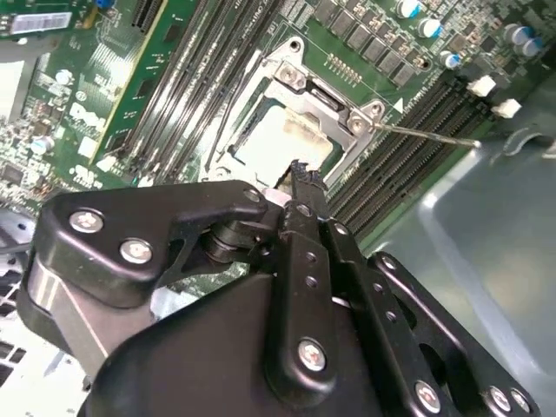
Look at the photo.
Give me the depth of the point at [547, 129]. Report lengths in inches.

~6.6 in

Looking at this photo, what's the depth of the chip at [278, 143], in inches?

~7.6 in

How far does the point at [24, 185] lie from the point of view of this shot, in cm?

~21.8 cm

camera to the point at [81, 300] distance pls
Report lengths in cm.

~6.5 cm

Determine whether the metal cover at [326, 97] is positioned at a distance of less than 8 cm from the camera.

no

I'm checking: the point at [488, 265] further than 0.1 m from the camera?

yes

